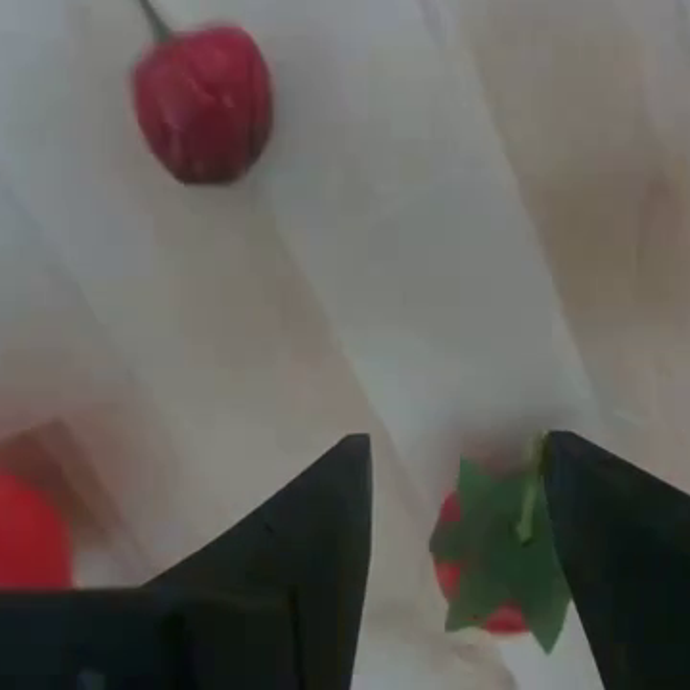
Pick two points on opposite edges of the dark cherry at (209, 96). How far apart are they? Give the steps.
True size ~ 2.1 cm
Edges: (135, 89), (272, 103)
Size in the image = sqrt((272 - 135)**2 + (103 - 89)**2) = 138 px
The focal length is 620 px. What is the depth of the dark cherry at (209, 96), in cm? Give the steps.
Depth = focal length * true size / size in the image = 620 * 2.1 / 138 = 9.4 cm
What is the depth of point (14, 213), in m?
0.119
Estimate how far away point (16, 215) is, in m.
0.119
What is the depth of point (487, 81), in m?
0.108
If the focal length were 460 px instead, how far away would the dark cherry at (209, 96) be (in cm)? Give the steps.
Depth = focal length * true size / size in the image = 460 * 2.1 / 138 = 7.0 cm
